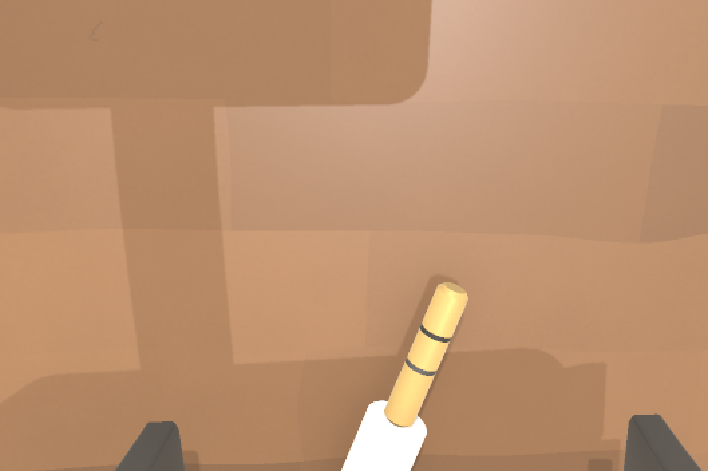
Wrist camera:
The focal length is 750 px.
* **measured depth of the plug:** 14.6 centimetres
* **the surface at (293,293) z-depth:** 14.7 centimetres
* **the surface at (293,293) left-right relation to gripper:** Left
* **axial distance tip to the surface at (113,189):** 1.6 centimetres
